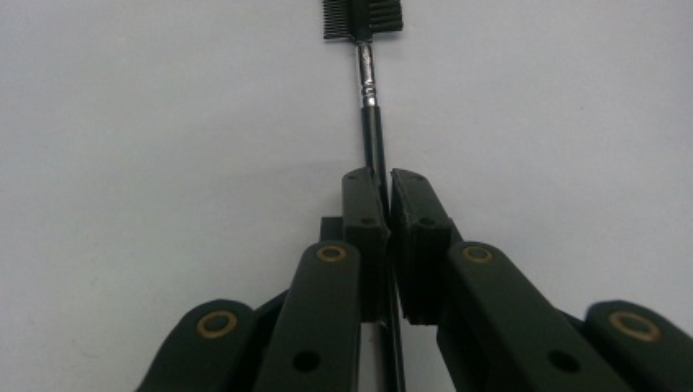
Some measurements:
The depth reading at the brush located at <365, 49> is 11.7 cm.
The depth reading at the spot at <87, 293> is 11.1 cm.
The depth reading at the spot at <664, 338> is 5.5 cm.
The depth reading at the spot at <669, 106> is 11.8 cm.
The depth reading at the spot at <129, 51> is 11.8 cm.
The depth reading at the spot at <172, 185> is 11.4 cm.
